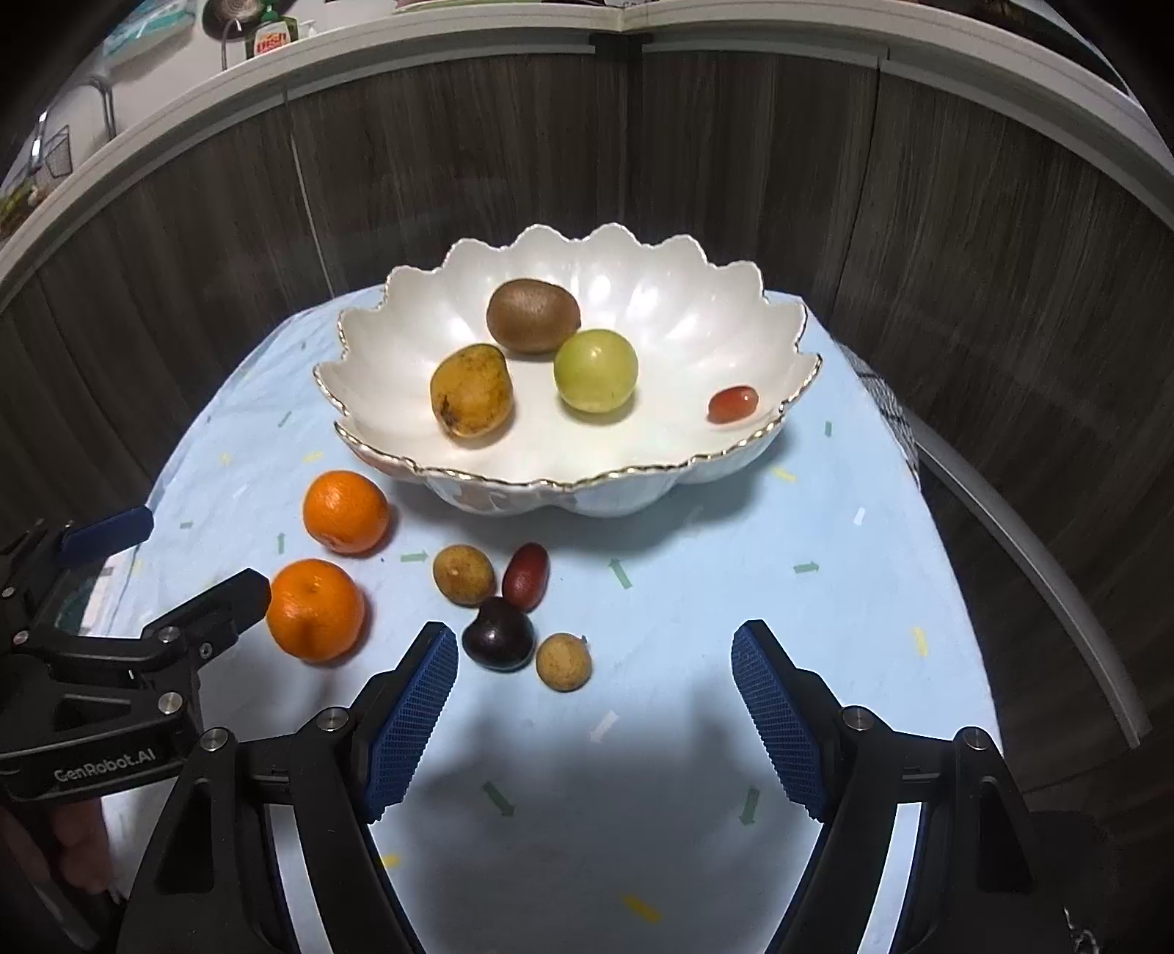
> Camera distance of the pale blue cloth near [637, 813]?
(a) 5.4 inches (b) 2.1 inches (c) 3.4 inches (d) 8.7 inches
a
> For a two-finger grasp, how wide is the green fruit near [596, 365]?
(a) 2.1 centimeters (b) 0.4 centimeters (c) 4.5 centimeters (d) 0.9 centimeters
c
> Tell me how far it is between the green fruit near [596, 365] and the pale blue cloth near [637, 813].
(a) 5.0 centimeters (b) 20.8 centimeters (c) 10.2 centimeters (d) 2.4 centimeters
b
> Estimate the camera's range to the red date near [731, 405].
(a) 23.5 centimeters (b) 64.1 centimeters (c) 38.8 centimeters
a
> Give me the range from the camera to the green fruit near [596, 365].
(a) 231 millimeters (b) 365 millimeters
a
